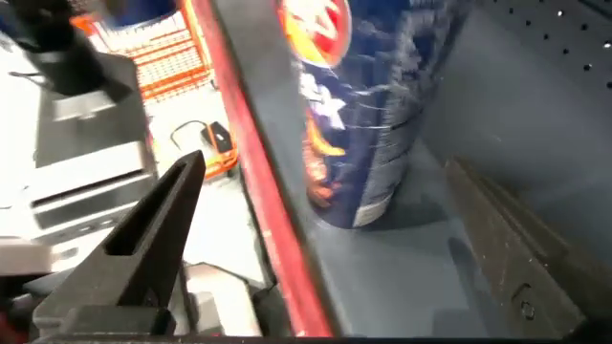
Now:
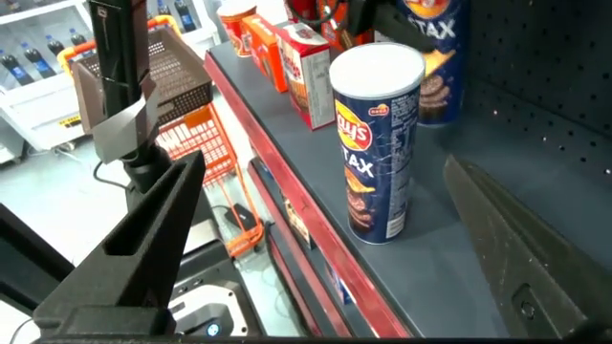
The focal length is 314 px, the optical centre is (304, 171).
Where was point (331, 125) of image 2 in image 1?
hidden
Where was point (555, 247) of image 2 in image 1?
on the gripper
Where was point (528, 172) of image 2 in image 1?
[592, 157]
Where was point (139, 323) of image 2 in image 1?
on the gripper
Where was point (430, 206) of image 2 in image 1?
[433, 184]
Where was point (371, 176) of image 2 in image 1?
[340, 127]
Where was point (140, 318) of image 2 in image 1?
on the gripper
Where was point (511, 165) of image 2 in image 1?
[567, 141]
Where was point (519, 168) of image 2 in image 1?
[579, 148]
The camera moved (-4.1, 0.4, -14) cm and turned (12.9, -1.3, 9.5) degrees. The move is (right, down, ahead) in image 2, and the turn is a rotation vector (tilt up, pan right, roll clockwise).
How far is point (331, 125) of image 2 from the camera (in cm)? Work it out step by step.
In image 1: hidden, so can't triangulate
Depth by eye ≈ 50.5 cm
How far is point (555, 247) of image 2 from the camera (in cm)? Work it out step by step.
In image 1: it moves with the camera, so can't triangulate
Depth by eye ≈ 7.6 cm
